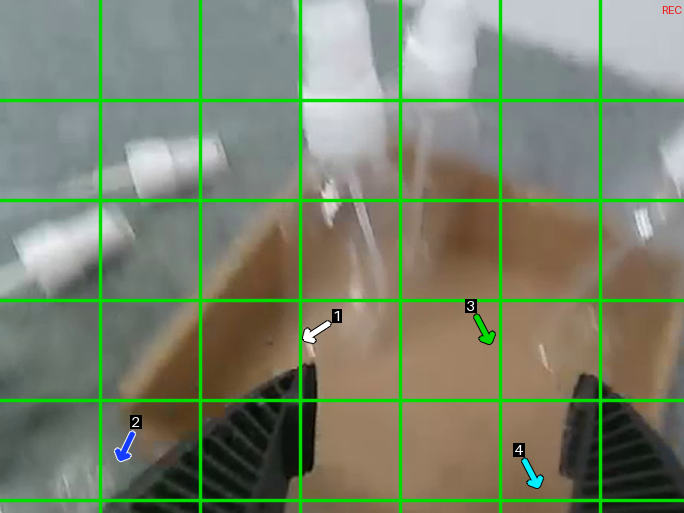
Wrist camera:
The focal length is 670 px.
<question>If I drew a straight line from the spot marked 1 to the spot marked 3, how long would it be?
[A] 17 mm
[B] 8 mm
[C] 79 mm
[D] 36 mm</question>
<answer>C</answer>
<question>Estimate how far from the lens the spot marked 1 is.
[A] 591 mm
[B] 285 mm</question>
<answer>B</answer>
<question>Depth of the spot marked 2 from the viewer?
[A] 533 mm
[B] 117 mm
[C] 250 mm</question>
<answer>C</answer>
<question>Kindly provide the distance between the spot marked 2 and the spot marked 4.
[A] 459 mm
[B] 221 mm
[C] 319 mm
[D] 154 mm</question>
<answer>D</answer>
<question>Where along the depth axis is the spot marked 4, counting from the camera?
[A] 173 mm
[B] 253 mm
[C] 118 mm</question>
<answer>B</answer>
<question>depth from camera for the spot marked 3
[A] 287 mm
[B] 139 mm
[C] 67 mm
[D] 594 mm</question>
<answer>A</answer>
